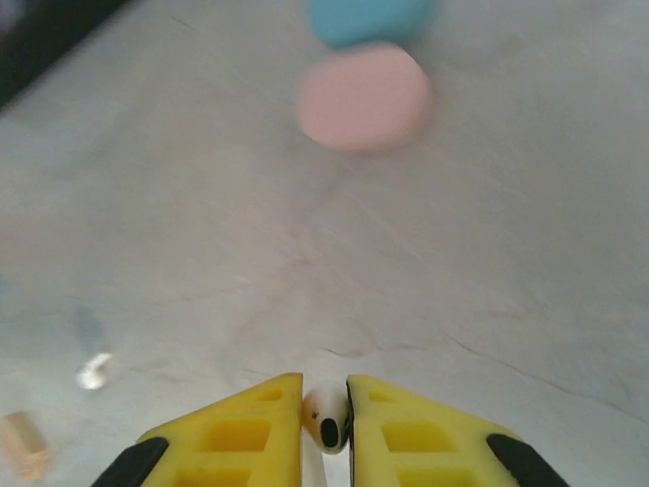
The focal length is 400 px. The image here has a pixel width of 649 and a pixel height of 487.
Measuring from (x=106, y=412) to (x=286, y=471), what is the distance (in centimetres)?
30.3

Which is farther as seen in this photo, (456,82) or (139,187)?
(139,187)

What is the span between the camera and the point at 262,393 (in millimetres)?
79

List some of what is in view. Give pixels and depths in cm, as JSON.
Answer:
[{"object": "tabletop", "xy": [204, 255], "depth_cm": 25.2}]

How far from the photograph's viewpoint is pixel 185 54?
10.70 inches

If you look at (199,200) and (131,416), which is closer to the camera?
(199,200)

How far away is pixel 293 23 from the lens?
223mm

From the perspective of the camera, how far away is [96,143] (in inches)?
12.83

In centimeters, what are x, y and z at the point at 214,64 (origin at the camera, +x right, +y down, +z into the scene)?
(-6.8, -11.6, 25.6)

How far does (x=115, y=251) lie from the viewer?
30.4cm

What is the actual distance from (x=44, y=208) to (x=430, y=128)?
0.362 metres

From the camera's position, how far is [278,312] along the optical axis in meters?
0.218

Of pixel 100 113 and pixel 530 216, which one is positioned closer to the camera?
pixel 530 216

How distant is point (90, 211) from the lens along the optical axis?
326 millimetres

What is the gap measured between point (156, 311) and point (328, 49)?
0.658ft

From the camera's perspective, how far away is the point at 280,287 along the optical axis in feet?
0.718

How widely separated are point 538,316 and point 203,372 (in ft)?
0.625

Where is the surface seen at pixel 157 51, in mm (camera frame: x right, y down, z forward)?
(-118, -141, 288)
